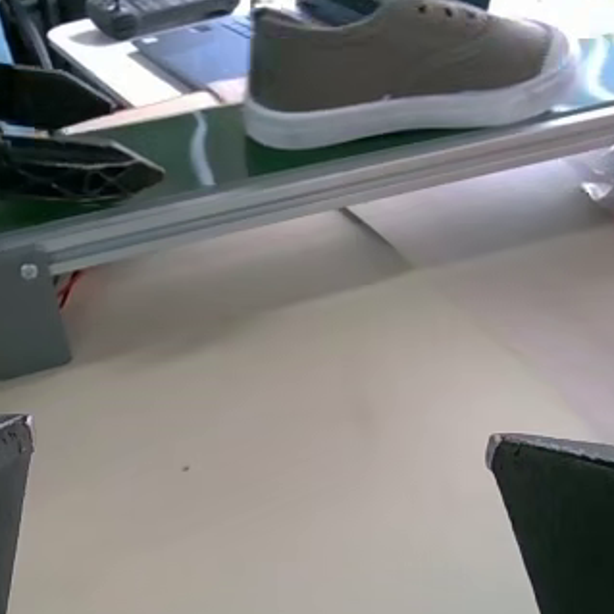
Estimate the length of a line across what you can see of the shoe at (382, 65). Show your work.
Actual span ≈ 15.5 cm
Edge pixels: (252, 81), (572, 42)
Apparent span = √((572 − 252)² + (81 − 42)²) = 322 px
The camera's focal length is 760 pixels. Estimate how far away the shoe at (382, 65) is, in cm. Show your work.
Distance = focal length × actual span ÷ apparent span = 760 × 15.5 ÷ 322 = 36.6 cm
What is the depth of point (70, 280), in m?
0.39
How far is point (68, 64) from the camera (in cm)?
80.3
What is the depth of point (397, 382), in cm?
33.8
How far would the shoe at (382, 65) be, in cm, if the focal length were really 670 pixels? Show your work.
Distance = focal length × actual span ÷ apparent span = 670 × 15.5 ÷ 322 = 32.3 cm
